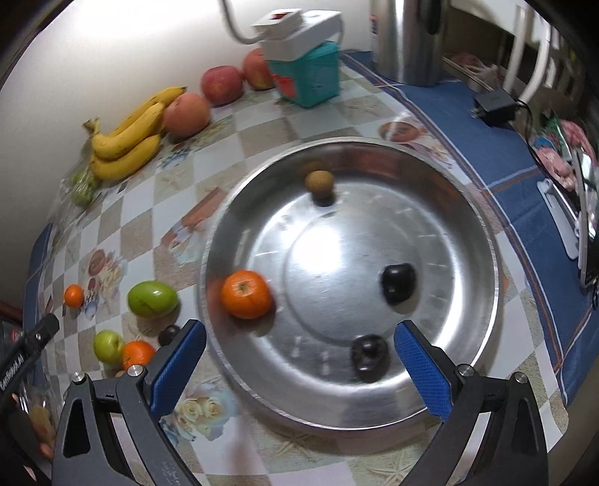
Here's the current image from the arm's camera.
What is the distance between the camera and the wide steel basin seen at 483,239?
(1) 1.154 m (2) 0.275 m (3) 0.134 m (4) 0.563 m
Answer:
(3) 0.134 m
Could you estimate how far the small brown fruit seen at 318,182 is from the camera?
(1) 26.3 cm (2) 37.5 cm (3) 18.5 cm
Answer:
(3) 18.5 cm
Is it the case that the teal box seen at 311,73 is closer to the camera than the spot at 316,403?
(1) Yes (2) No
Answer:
(2) No
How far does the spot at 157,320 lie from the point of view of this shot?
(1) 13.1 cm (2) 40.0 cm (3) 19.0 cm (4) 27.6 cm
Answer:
(3) 19.0 cm
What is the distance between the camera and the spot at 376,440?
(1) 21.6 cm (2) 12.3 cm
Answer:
(2) 12.3 cm
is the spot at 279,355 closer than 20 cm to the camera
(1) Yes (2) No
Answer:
(1) Yes
